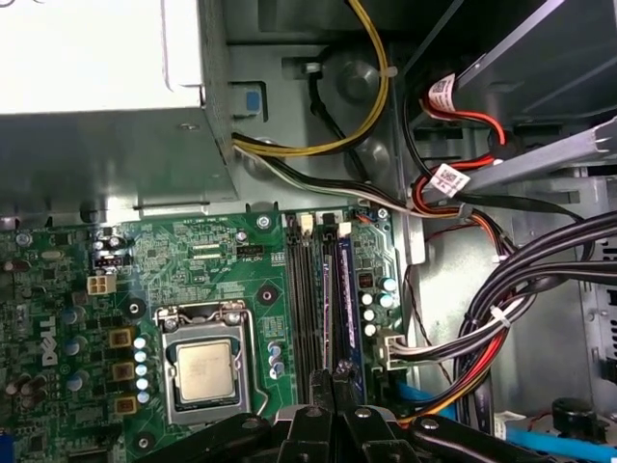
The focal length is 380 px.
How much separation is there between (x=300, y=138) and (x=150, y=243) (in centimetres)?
11.0

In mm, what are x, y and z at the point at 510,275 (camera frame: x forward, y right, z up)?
(186, 99, -20)

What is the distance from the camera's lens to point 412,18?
220 millimetres

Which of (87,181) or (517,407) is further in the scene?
(517,407)

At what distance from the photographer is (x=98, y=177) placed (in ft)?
0.48

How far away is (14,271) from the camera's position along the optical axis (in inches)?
8.15

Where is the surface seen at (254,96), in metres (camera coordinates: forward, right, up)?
(0.240, -0.034, 0.087)

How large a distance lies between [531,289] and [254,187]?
0.523 ft

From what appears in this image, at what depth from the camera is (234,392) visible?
0.21 meters

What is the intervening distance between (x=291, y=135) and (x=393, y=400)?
0.552ft

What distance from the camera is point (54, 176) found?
136 millimetres

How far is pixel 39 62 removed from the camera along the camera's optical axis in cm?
8.1

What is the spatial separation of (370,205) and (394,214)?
19 mm

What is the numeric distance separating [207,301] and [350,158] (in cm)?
12.4

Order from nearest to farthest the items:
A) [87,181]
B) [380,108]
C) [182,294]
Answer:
[87,181], [380,108], [182,294]

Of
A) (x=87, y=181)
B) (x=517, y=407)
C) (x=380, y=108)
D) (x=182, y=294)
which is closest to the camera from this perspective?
(x=87, y=181)

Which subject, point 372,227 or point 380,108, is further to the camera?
point 372,227

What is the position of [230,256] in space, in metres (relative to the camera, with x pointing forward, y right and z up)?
(0.222, -0.045, -0.012)

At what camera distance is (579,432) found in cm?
21.9

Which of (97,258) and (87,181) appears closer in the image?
(87,181)

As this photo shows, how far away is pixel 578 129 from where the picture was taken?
261 mm

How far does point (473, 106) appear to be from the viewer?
20.6 centimetres

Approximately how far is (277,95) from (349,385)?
0.18 meters
